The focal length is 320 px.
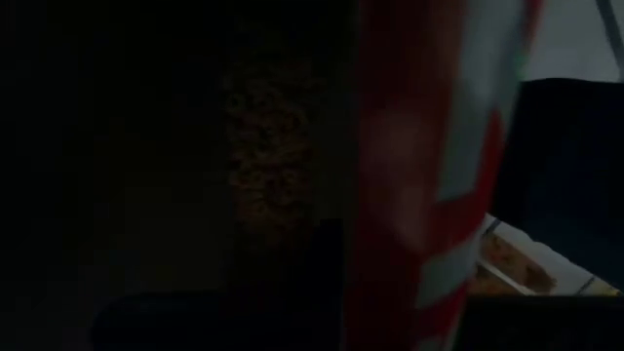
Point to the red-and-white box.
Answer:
(428, 175)

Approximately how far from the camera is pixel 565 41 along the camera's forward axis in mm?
1600
